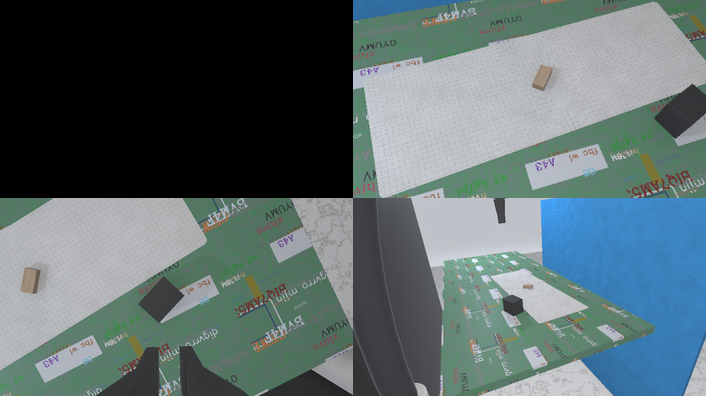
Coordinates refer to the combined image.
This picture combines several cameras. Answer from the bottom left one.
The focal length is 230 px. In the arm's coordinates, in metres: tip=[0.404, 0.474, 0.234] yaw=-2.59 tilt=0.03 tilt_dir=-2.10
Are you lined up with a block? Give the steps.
Block: at (161, 300)
Spot straight below the gripper: (163, 303)
Error right in the picture ≈ -0.002 m
Error up in the picture ≈ 0.006 m
Picture right, in the arm's axes = (cos(yaw), sin(yaw)) = (cos(-2.59), sin(-2.59)) = (-0.852, -0.524)
Picture up, in the arm's axes = (-sin(yaw), cos(yaw)) = (0.524, -0.852)
Move = error right × picture right + error up × picture up = -0.002 × (-0.852, -0.524) + 0.006 × (0.524, -0.852) = (0.005, -0.004) m
Target = tip + move = (0.404, 0.474) + (0.005, -0.004) = (0.409, 0.470) m
Distance to move = √(0.005² + (-0.004)²) = 0.006 m
Lined up (within 0.02 m)? 0.006 < 0.02, so yes
